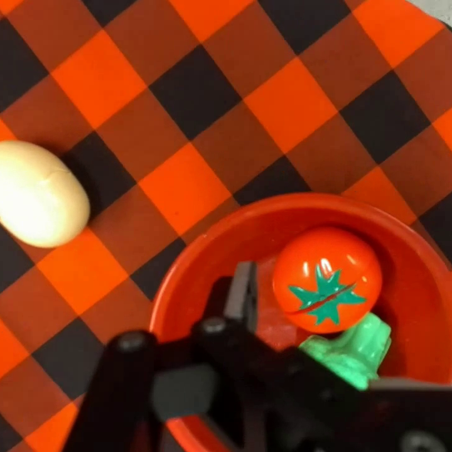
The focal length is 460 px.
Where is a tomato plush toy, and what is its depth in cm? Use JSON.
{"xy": [326, 274], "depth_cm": 23.7}
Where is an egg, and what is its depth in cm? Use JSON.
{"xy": [31, 189], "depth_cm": 23.6}
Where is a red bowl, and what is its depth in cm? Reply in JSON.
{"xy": [427, 356], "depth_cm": 24.2}
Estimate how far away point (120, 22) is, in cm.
26.3
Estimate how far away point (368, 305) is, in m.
0.246
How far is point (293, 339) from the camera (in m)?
0.285
